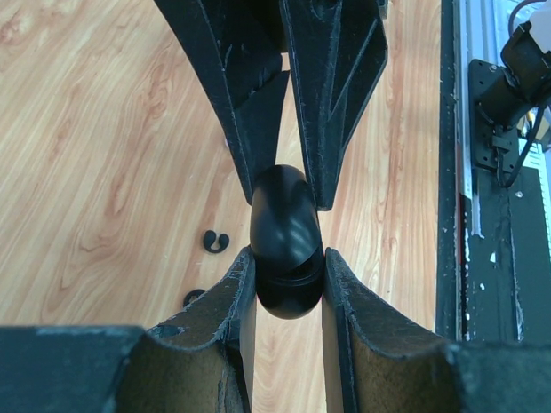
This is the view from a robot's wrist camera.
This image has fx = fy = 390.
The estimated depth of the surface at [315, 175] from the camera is 0.150m.
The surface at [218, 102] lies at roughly 0.150m from the camera.
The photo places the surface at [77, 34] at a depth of 0.488m.
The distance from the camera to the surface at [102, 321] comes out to 0.358m.
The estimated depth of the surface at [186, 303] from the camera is 0.371m.
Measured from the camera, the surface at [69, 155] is 0.420m away.
